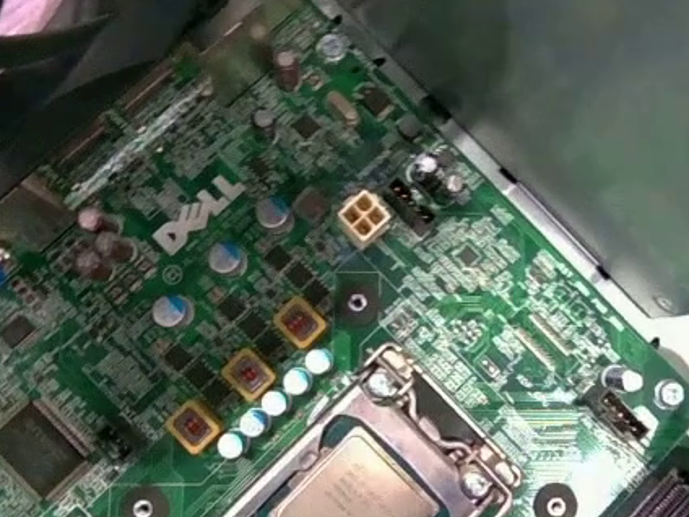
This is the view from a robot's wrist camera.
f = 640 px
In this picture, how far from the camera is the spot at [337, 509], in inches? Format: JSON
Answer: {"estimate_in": 6}
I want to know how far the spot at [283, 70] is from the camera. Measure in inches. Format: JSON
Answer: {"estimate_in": 7}
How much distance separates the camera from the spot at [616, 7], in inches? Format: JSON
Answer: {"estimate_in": 4}
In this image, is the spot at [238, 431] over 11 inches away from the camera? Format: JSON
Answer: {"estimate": false}
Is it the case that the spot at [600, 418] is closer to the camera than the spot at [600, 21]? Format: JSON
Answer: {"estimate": false}
